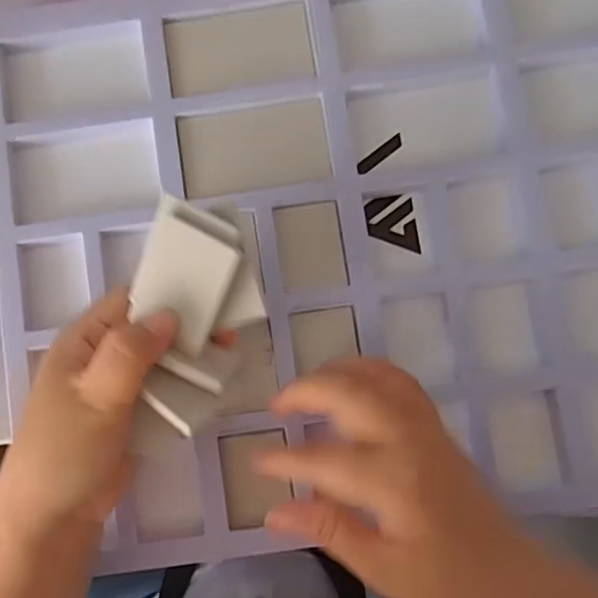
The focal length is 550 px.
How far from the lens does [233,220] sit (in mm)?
253

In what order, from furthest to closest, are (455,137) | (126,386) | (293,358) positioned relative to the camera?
(455,137)
(293,358)
(126,386)

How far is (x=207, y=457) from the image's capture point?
0.976 feet

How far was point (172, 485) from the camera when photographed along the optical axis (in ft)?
0.96

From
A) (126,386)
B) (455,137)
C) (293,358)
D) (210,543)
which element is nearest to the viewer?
(126,386)

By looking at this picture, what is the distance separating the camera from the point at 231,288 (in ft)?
0.80

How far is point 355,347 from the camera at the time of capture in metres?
0.33

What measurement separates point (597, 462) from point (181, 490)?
0.23 metres

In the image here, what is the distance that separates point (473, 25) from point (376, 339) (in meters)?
0.21

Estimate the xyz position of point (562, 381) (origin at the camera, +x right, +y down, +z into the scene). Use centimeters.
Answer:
(14.6, 5.1, 33.1)

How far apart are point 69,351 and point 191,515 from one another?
0.12 m

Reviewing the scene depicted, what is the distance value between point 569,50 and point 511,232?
4.82 inches

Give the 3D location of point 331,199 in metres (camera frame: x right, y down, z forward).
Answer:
(0.016, -0.054, 0.350)

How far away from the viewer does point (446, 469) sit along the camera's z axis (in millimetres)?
257

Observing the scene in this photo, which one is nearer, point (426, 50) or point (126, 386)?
point (126, 386)

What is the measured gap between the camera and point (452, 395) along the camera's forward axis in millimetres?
329

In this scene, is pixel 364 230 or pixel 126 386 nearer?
pixel 126 386

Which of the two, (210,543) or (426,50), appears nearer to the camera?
(210,543)

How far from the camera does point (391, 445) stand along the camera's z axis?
0.797 feet

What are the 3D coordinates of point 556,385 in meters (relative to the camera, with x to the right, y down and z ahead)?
(0.143, 0.053, 0.331)

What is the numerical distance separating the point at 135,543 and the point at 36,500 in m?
0.09

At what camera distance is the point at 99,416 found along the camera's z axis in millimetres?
220

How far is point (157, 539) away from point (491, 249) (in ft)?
0.84
